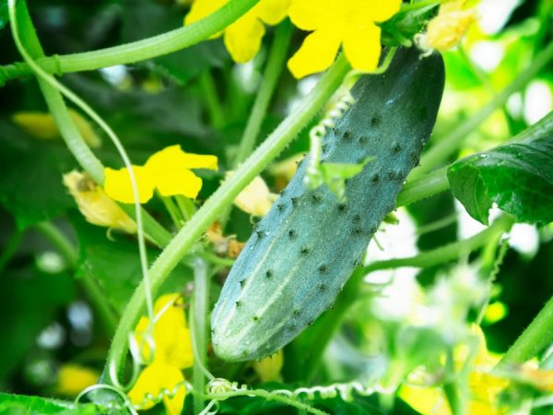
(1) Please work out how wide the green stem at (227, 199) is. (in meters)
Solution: 0.007 meters
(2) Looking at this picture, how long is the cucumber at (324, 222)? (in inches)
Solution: 4.8 inches
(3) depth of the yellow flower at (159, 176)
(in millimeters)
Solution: 471 millimeters
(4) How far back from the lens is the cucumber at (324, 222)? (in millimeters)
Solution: 438 millimeters
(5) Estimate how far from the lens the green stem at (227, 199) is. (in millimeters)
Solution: 448 millimeters
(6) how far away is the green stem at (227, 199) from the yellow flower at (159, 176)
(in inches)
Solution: 1.3 inches
